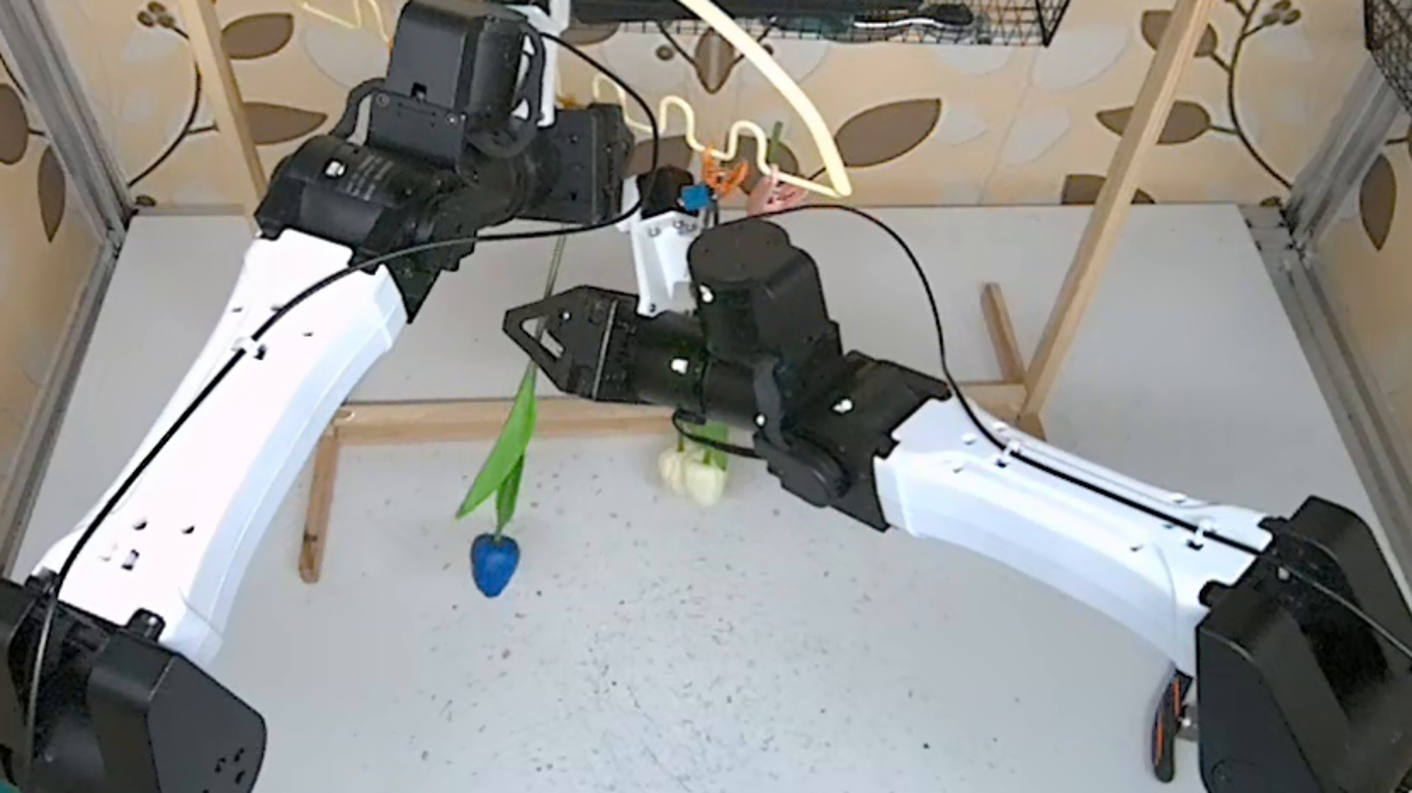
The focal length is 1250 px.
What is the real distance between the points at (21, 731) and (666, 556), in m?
0.578
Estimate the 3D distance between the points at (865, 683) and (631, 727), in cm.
17.7
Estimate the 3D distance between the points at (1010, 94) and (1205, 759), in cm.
75.5
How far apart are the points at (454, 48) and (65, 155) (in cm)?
76.3
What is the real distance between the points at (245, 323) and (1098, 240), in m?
0.619
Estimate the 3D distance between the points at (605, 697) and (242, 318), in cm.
50.2
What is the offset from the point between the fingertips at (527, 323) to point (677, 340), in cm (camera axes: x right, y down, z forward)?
9.6, 1.1, -9.2
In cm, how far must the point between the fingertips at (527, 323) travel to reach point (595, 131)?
17.5
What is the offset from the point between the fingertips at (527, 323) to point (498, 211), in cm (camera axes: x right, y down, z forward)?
0.0, -5.6, -17.8
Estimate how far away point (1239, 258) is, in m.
1.209
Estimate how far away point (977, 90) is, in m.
1.157
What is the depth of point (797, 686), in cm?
92.6
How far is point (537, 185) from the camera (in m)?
0.682
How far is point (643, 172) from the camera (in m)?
0.779
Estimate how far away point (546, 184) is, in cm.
69.3
